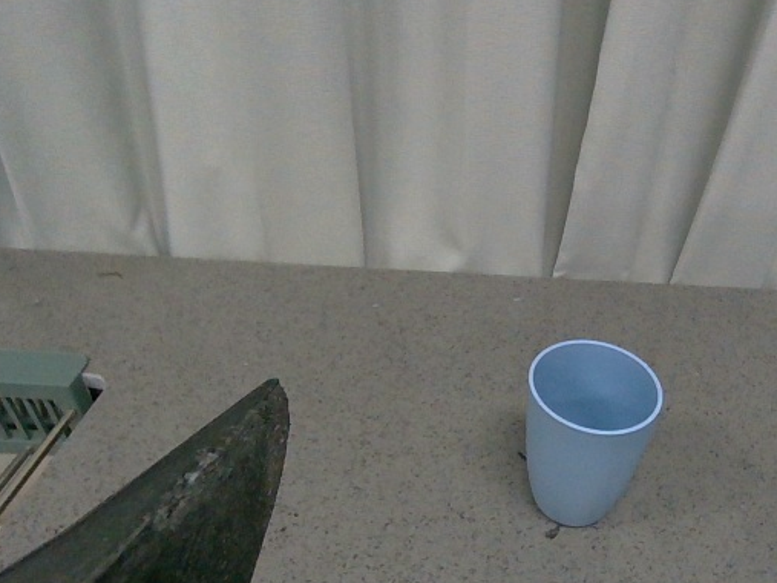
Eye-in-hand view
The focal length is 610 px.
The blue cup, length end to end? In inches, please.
4.6 inches
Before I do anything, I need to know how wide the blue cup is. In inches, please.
2.9 inches
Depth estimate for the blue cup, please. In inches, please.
12.7 inches
